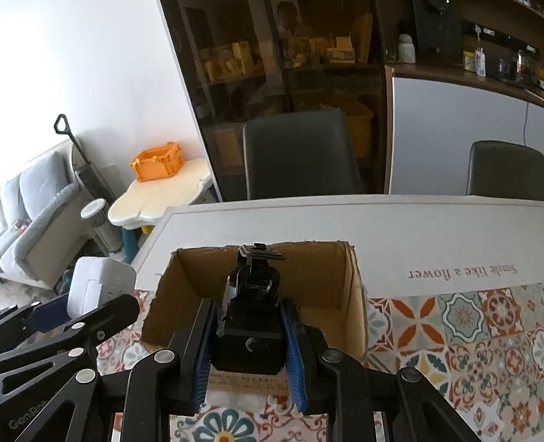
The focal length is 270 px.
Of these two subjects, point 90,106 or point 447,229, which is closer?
point 447,229

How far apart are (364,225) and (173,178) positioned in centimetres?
121.1

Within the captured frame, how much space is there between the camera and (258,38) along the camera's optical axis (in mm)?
913

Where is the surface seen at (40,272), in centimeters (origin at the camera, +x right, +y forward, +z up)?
(-153.3, 123.8, -31.8)

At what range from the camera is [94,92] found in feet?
4.495

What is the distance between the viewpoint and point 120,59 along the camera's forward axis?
4.049 feet

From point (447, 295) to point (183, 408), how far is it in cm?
46.8

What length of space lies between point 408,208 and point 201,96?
97.6cm

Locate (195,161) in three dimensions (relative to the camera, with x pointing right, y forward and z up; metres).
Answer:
(-0.476, 1.592, 0.379)

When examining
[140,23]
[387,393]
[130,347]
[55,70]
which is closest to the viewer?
[387,393]

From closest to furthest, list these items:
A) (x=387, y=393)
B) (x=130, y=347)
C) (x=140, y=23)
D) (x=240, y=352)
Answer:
(x=387, y=393) → (x=240, y=352) → (x=130, y=347) → (x=140, y=23)

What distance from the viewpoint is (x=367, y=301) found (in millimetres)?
404

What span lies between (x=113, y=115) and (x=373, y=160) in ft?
5.374

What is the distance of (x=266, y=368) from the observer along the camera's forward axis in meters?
0.088

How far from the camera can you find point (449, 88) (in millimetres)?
750

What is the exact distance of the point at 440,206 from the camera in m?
0.555

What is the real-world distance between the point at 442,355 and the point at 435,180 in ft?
3.021

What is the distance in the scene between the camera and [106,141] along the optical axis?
1605 mm

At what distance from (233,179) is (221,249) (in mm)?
1077

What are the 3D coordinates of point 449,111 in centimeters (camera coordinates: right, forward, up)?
(70.3, 80.6, 43.8)

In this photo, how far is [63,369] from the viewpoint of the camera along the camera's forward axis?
0.200 ft

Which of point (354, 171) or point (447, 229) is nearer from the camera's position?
point (447, 229)

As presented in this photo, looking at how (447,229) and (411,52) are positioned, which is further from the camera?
(411,52)
